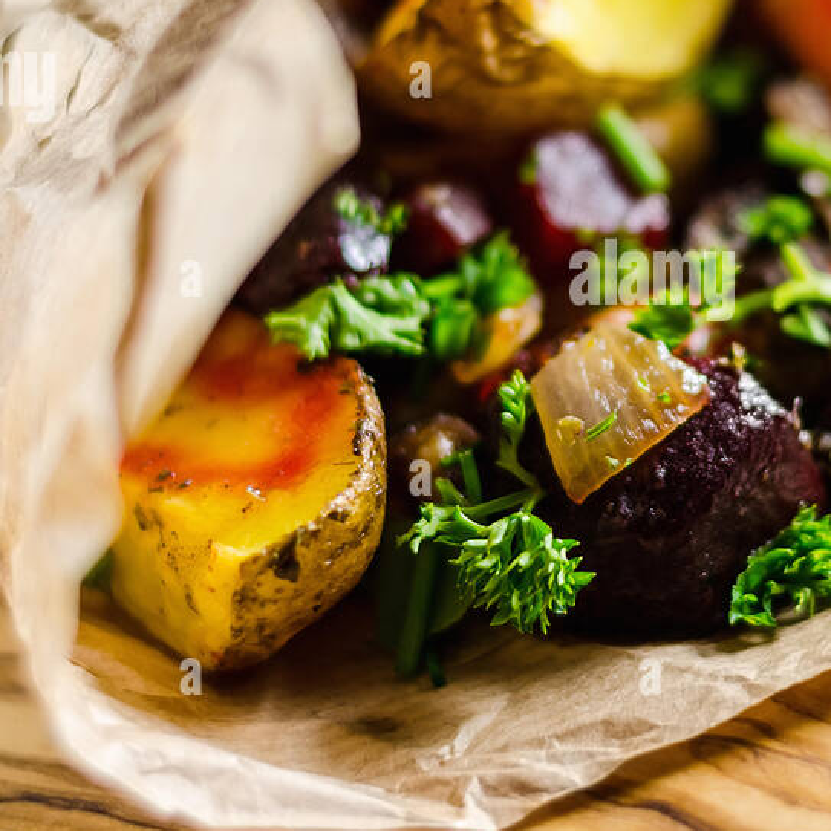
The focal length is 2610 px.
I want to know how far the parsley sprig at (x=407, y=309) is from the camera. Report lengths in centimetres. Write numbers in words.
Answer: Twenty-nine centimetres.
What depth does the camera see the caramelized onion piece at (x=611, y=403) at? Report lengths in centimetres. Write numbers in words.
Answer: Twenty-eight centimetres.
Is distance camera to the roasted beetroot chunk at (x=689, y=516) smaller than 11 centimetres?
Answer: No.
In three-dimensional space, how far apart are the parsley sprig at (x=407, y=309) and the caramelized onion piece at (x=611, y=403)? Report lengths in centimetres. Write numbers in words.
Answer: Three centimetres.
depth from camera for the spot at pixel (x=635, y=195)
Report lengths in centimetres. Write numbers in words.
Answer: Thirty-one centimetres.
